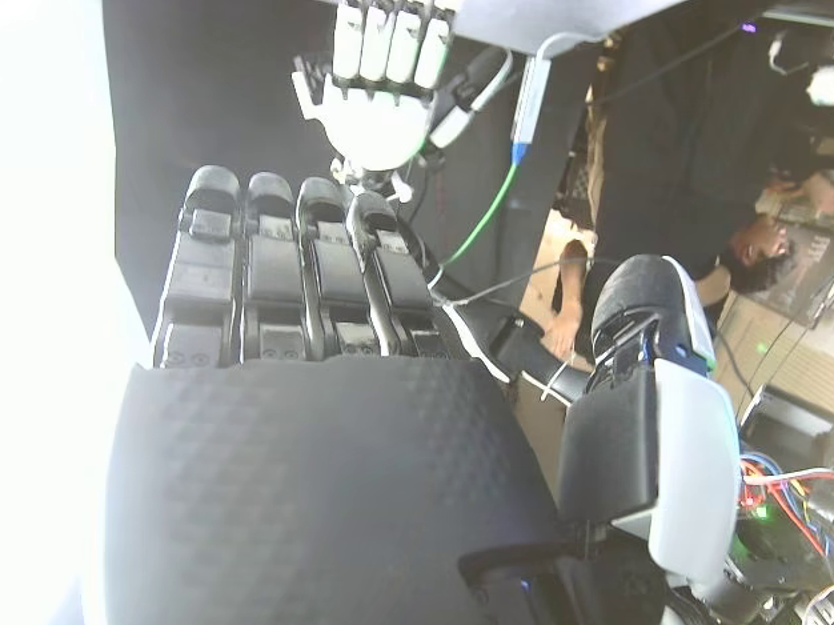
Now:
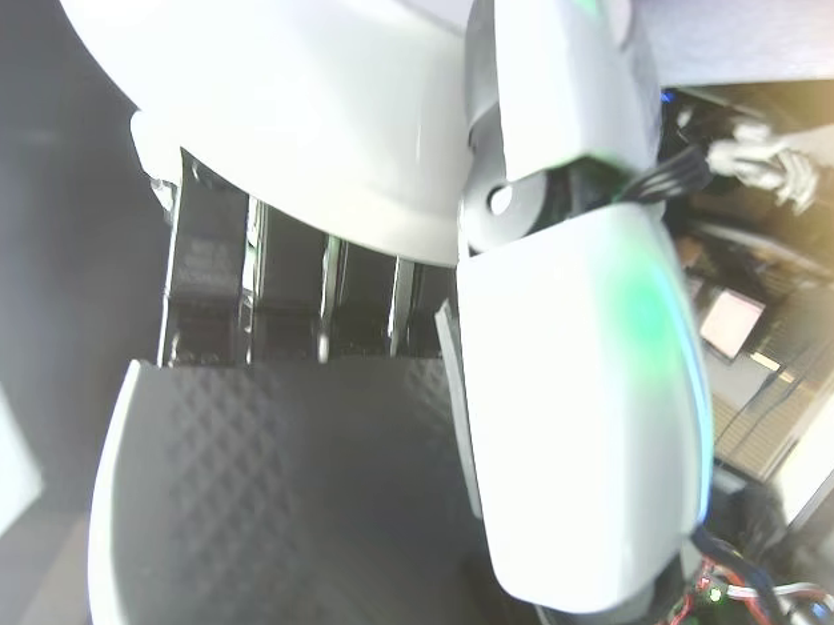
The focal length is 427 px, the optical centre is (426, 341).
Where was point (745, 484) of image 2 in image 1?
[831, 426]
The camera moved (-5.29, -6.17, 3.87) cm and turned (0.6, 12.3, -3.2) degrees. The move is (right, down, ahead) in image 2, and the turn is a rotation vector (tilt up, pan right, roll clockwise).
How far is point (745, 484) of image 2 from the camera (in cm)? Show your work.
In image 1: (831, 426)
Lens distortion: too large to triangulate
Depth by eye ~ 55.4 cm
